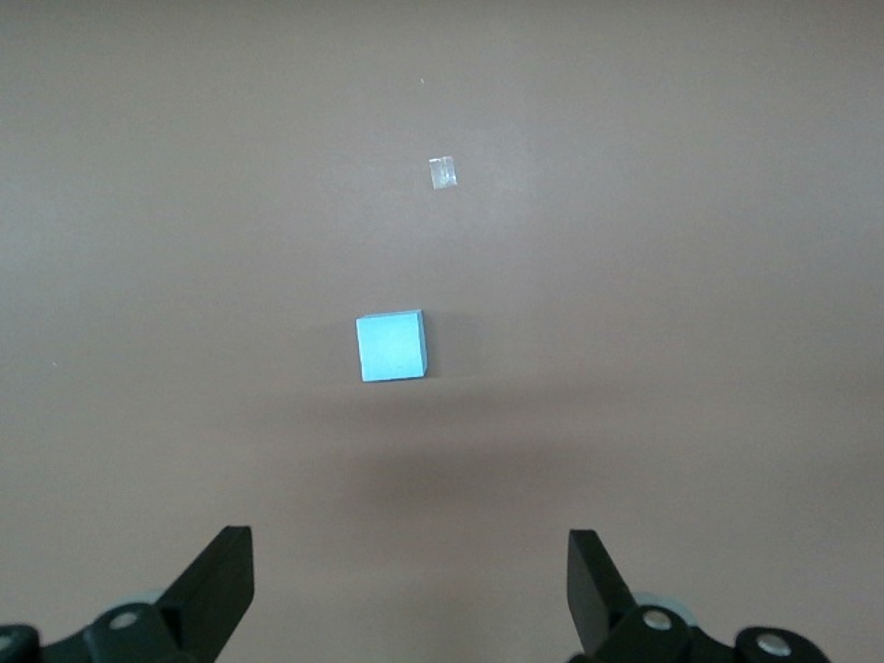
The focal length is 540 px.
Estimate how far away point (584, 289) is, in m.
0.555
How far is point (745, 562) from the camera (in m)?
0.591
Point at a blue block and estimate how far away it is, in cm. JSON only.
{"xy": [391, 337], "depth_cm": 52.5}
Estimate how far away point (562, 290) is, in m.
0.556
